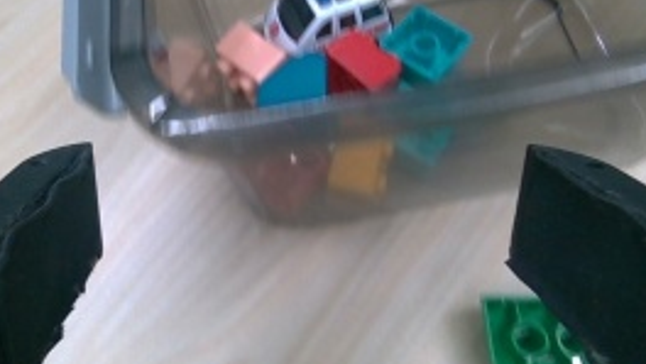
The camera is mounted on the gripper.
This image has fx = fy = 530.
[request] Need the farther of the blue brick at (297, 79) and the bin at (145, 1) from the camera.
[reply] the blue brick
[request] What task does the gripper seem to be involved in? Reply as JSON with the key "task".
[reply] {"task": "tidying up toys"}
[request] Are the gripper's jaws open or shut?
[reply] The gripper's jaws are open.
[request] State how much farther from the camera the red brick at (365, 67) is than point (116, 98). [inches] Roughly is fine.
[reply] By about 3 inches.
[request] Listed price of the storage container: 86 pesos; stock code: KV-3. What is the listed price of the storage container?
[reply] 86 pesos
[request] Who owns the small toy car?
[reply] Can't tell from the photo.
